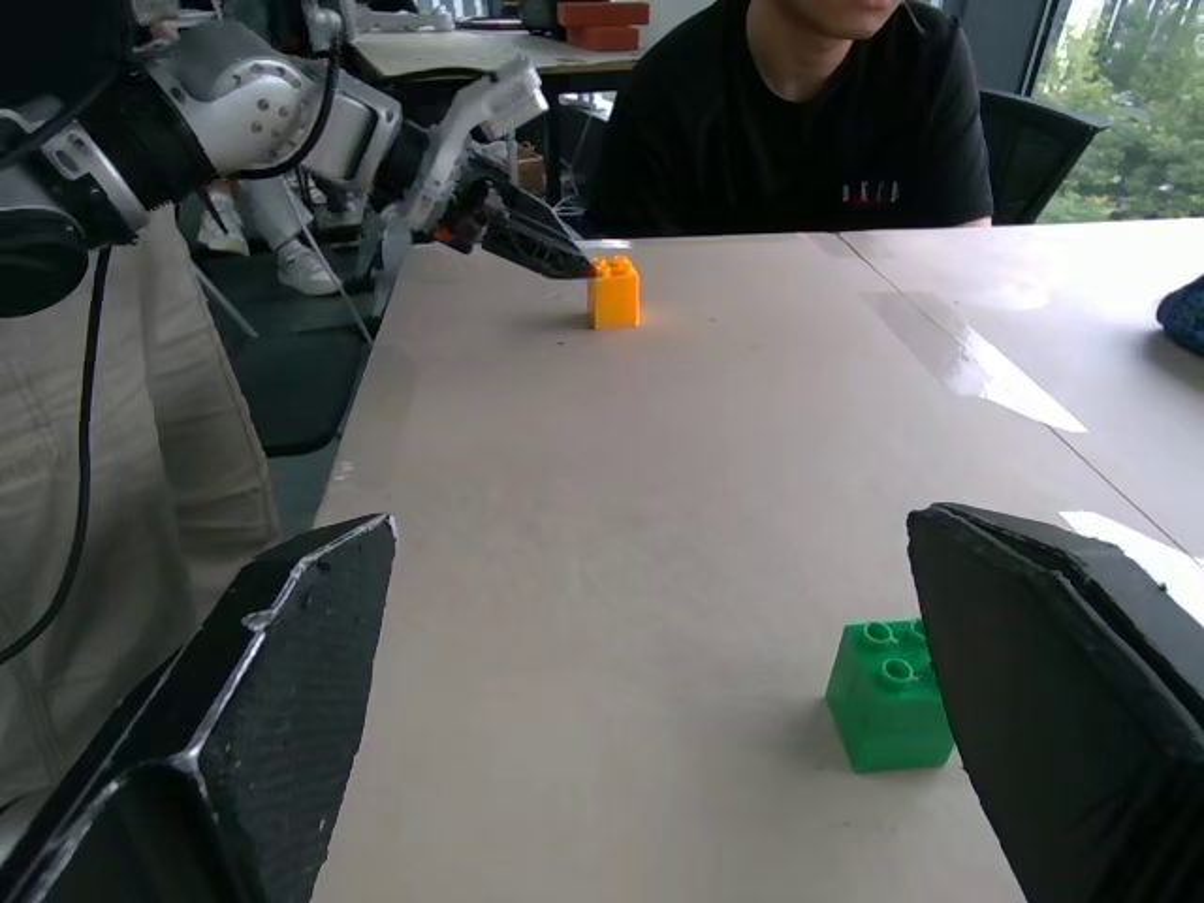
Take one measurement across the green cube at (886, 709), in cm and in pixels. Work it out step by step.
Physical span: about 4.7 cm
Edge pixels: (864, 623), (902, 770)
Span in the image = sqrt((902 - 864)^2 + (770 - 623)^2) = 152 px
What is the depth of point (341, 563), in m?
0.084
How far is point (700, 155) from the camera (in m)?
0.830
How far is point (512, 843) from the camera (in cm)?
21.0
